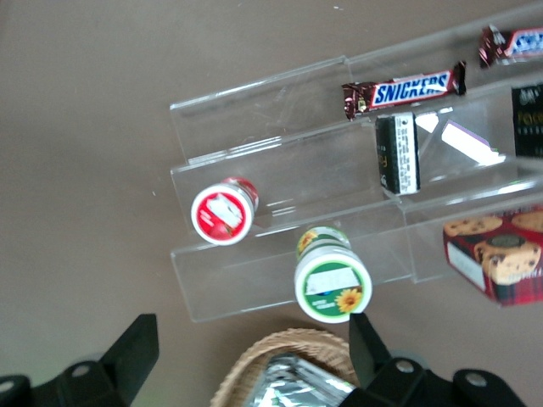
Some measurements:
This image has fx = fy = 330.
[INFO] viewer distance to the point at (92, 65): 43.8 cm
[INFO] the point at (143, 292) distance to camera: 49.8 cm
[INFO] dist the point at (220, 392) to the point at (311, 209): 29.0 cm
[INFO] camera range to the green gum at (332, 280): 23.4 cm
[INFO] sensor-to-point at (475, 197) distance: 29.6 cm
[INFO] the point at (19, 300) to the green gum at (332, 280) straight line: 53.6 cm
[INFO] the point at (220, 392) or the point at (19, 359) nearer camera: the point at (220, 392)
